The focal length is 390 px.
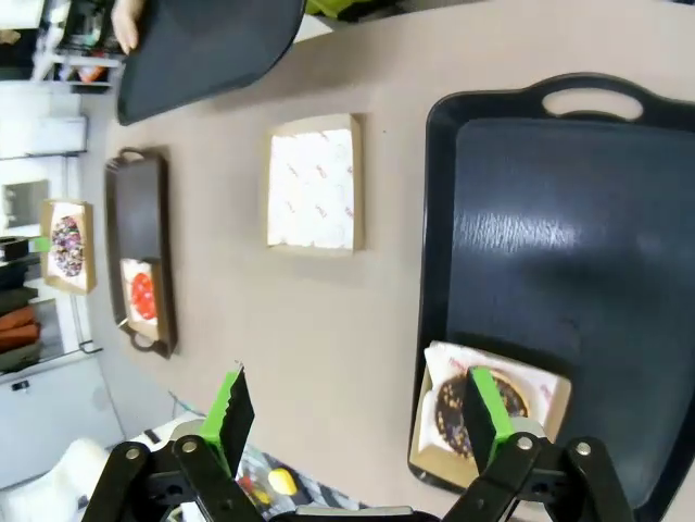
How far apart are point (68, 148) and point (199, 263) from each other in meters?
3.527

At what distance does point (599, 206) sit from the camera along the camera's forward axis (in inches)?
10.61

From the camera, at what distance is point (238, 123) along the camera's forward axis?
0.498 meters

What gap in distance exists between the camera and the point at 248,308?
0.543 m

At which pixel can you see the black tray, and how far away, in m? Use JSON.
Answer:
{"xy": [521, 234], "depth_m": 0.312}

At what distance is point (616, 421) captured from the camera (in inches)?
10.98

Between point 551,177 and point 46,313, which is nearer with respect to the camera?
point 551,177

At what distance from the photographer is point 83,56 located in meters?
1.933

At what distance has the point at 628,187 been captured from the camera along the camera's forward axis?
0.830ft

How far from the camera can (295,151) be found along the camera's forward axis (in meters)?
0.444

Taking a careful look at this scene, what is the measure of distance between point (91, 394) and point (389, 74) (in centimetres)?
441.6

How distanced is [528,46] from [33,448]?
466.5 centimetres

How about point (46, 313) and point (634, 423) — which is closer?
point (634, 423)

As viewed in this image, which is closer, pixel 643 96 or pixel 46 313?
pixel 643 96

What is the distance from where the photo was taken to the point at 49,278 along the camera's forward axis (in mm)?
507

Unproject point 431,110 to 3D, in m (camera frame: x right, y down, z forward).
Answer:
(0.071, -0.136, 0.314)

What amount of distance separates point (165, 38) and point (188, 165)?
0.239m

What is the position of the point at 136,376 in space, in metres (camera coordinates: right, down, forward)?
(-1.837, 0.924, 2.986)
